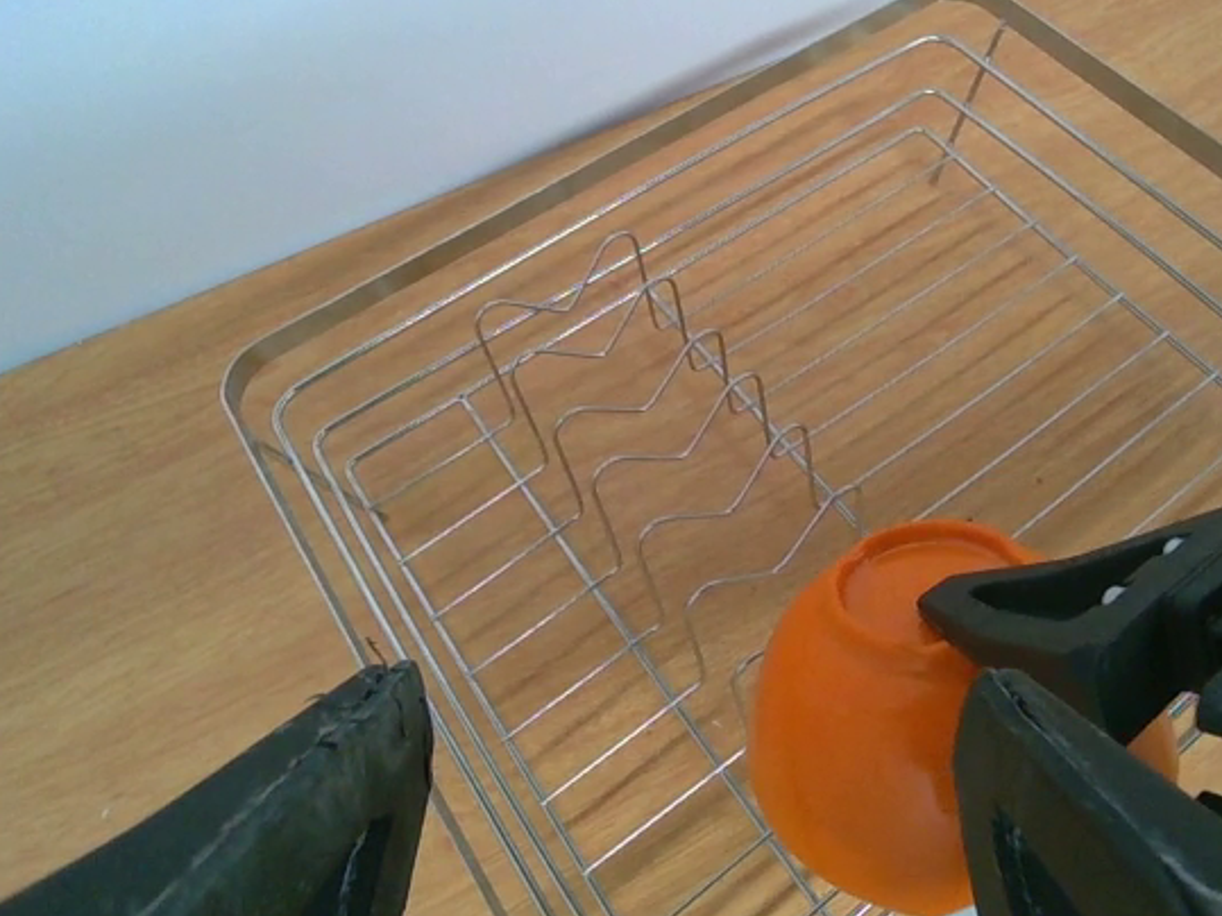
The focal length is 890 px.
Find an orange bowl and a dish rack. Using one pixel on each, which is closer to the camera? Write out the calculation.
Orange bowl: pixel (860, 683), depth ≈ 23.1 cm
Dish rack: pixel (876, 291), depth ≈ 48.3 cm
Depths: 23.1 < 48.3
Closer: orange bowl
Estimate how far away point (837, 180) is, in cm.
52.3
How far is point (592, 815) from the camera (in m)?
0.36
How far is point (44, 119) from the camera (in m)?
0.38
